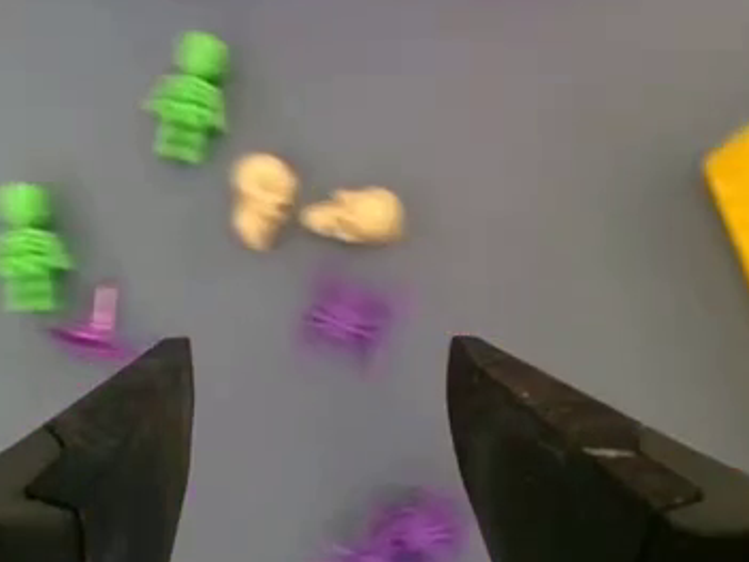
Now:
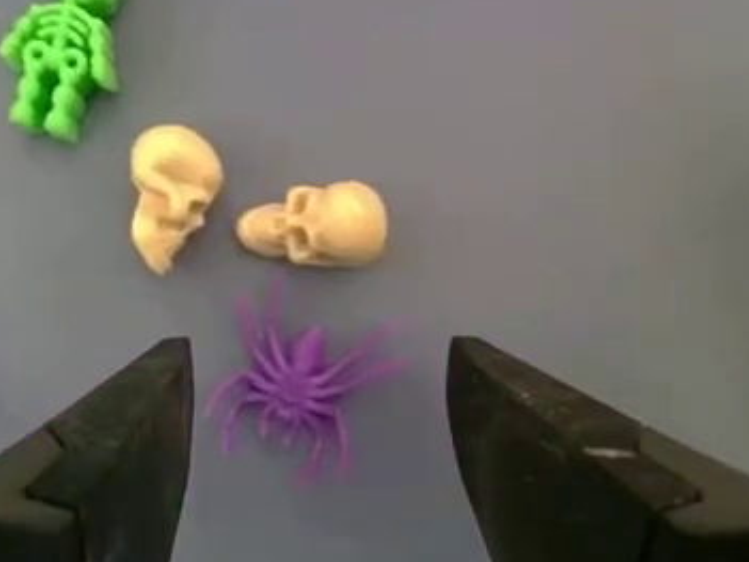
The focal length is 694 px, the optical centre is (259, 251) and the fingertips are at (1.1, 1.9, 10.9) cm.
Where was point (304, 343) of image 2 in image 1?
[350, 293]
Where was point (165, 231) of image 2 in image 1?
[262, 223]
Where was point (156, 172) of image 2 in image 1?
[254, 185]
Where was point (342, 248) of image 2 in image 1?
[372, 232]
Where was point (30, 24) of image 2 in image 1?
[165, 89]
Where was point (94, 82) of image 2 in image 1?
[212, 127]
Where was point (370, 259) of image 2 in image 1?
[392, 239]
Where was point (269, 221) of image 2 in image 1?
[322, 213]
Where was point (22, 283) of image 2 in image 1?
[170, 256]
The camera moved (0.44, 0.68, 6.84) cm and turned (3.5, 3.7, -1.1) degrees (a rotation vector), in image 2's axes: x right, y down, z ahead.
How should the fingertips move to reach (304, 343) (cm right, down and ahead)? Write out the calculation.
In image 1: (350, 293)
Lens distortion: small
With the camera's turn undone = (350, 293) rotated by (-3.5, -3.7, 1.1) degrees = (304, 337)
Shift in y = 337 - 343 = -6 px, too small to triangulate
Depth: about 11.9 cm
Right of the camera = (x - centre x) * depth / focal length = (304 - 259) * 11.9 / 694 = 0.8 cm
Down from the camera = (y - centre y) * depth / focal length = (343 - 251) * 11.9 / 694 = 1.6 cm
Offset = (right, down, depth) - fingertips = (0.8, 1.6, 11.9) - (1.1, 1.9, 10.9) = (-0.3, -0.3, 1.0) cm
Is that point where the fingertips would close? maybe
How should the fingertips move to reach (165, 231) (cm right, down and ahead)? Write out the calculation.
In image 1: (262, 223)
Lens distortion: small
With the camera's turn undone = (262, 223) rotated by (-3.5, -3.7, 1.1) degrees = (217, 265)
Shift in x = 217 - 165 = 52 px
Pixels from centre = 217 - 259 = -42 px
Depth = (focal length * move right - pixels from centre * move ahead) / shift = (694 * 0.44 - (-42) * 6.84) / 52 = (305.36 - (-287.28)) / 52 = 592.64 / 52 = 11.4 cm
Right of the camera = (x - centre x) * depth / focal length = (165 - 259) * 11.4 / 694 = -1.5 cm
Down from the camera = (y - centre y) * depth / focal length = (231 - 251) * 11.4 / 694 = -0.3 cm
Offset = (right, down, depth) - fingertips = (-1.5, -0.3, 11.4) - (1.1, 1.9, 10.9) = (-2.6, -2.2, 0.5) cm
Is that point where the fingertips would close? no
